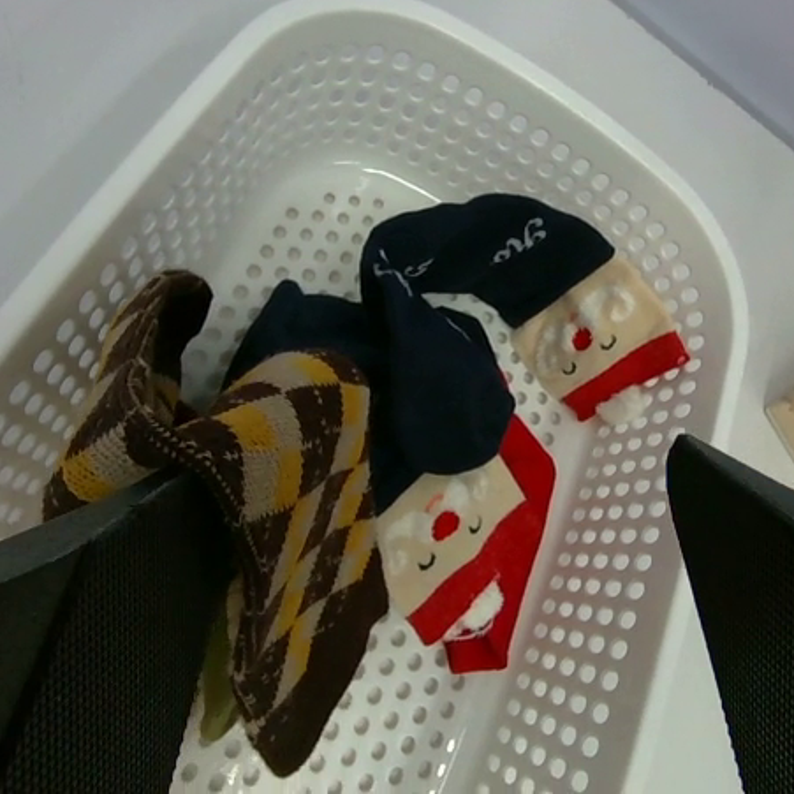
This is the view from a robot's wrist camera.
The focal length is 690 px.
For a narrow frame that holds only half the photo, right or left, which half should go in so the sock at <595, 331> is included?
Right

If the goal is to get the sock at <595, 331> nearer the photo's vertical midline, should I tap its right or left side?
Right

